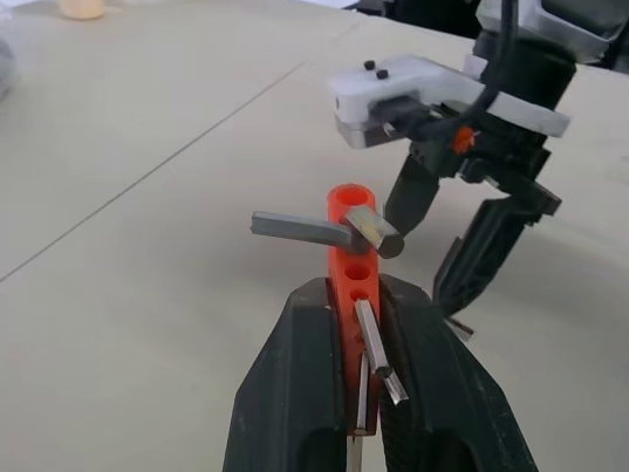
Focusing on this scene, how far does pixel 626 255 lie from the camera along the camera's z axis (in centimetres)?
31.4

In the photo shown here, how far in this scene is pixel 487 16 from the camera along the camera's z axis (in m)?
0.21

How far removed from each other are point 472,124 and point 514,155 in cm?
2.6

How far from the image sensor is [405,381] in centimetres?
6.5

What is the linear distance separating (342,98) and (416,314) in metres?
0.13

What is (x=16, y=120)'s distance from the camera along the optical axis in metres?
0.38

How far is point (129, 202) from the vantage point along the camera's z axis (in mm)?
307

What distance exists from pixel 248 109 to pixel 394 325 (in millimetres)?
380

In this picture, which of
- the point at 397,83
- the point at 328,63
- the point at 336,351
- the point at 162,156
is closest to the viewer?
the point at 336,351

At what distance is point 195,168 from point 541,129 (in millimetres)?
235

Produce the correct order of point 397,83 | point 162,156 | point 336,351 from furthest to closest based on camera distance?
point 162,156
point 397,83
point 336,351

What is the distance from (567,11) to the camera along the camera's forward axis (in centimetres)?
19.4

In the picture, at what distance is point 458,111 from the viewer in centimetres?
20.0

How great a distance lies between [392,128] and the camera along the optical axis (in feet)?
0.64

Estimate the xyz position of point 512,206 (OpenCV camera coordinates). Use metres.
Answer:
(0.089, -0.013, 0.208)

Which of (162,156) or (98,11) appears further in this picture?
(98,11)

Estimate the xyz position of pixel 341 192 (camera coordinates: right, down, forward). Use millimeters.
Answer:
(5, -8, 90)

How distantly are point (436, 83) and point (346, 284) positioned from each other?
0.14m

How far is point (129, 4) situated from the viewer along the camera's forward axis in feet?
2.11

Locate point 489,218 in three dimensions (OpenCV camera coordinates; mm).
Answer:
(79, -8, 209)

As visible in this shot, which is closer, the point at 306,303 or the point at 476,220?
the point at 306,303
